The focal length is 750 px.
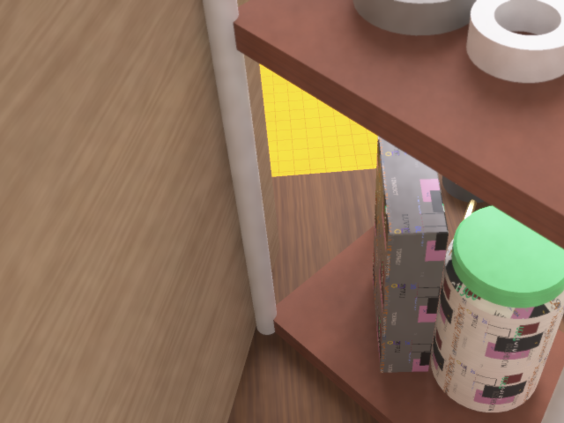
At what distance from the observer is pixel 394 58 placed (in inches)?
14.73

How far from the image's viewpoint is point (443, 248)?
46.3 centimetres

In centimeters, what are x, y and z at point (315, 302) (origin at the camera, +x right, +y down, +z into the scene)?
(2.8, 7.6, 62.3)

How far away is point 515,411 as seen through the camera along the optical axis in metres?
0.55

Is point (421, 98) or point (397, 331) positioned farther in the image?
point (397, 331)

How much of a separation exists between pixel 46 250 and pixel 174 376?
18.2 cm

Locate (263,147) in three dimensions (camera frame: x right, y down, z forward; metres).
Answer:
(-0.014, -0.050, 0.583)

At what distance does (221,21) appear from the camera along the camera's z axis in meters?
0.40

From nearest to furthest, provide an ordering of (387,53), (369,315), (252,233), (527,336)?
(387,53) → (527,336) → (252,233) → (369,315)

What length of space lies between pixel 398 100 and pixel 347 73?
0.105 feet

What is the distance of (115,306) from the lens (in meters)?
0.34

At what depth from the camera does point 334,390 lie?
0.59m

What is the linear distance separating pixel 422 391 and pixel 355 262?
0.440 feet

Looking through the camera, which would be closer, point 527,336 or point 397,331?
point 527,336

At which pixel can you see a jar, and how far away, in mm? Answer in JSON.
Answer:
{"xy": [498, 311], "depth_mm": 453}

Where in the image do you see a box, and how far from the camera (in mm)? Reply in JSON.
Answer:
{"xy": [406, 258], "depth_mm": 470}

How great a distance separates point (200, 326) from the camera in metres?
0.47

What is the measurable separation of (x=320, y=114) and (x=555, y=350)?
1248 mm

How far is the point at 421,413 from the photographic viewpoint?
549 mm
